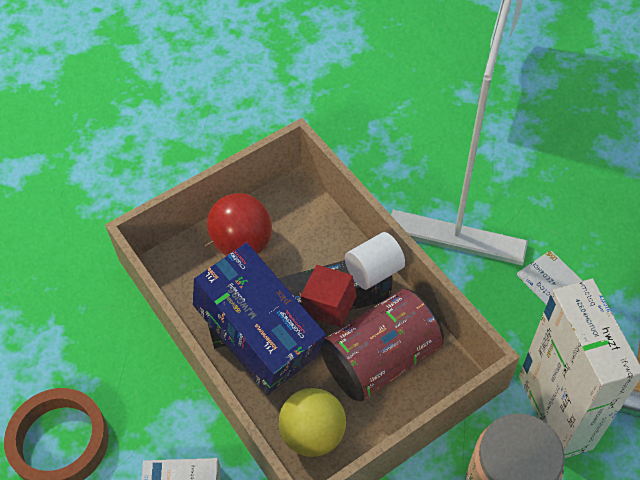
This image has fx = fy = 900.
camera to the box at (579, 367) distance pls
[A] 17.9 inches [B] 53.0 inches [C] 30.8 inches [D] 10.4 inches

C

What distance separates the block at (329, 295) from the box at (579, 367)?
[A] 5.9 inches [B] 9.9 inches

B

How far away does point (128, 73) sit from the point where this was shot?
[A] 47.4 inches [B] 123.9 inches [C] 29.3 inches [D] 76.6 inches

A

